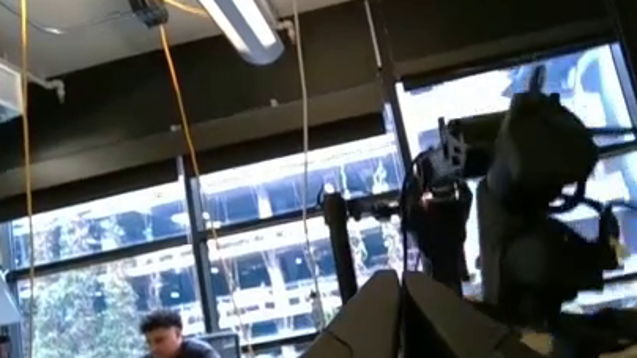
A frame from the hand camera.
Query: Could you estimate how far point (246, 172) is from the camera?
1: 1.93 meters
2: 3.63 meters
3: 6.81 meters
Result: 2: 3.63 meters
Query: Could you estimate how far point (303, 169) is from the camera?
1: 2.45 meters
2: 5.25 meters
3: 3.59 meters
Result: 3: 3.59 meters
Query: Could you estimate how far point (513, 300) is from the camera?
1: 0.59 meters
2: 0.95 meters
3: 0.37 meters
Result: 3: 0.37 meters
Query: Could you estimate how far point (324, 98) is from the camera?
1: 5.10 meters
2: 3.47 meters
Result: 2: 3.47 meters
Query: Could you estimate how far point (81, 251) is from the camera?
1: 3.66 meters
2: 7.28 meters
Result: 1: 3.66 meters
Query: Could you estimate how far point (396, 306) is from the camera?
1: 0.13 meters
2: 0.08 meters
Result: 2: 0.08 meters
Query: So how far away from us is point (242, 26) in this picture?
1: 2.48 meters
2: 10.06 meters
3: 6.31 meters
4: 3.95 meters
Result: 1: 2.48 meters
